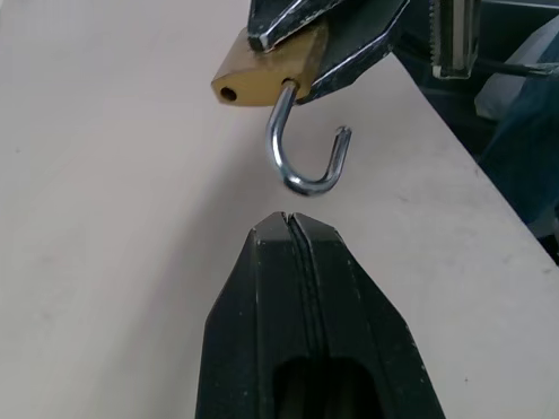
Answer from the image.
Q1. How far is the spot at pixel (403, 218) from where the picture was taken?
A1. About 29.2 centimetres.

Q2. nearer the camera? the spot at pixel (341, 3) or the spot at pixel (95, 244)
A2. The spot at pixel (341, 3).

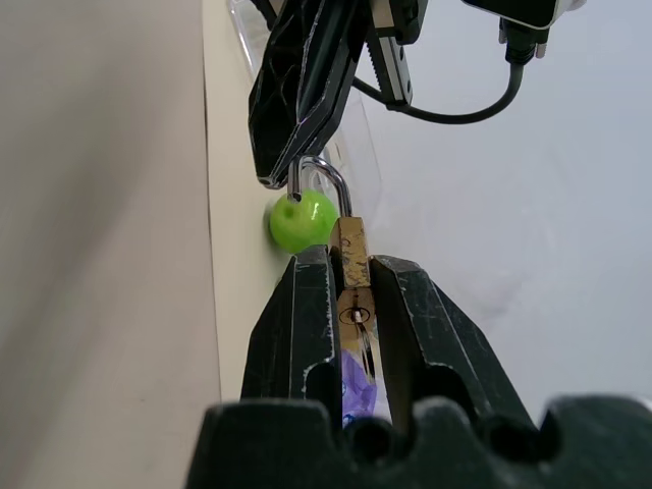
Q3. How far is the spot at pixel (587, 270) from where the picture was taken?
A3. About 56.4 centimetres.

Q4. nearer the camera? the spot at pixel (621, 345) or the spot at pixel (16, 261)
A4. The spot at pixel (16, 261).

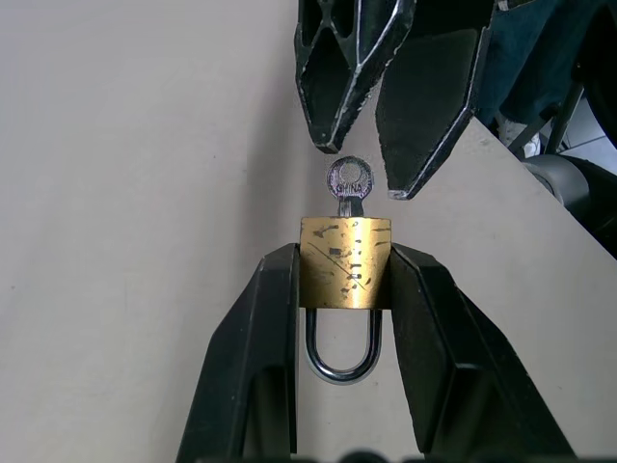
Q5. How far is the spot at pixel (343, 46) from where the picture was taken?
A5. About 7.2 centimetres.

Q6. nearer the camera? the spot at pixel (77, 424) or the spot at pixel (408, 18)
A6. The spot at pixel (408, 18).

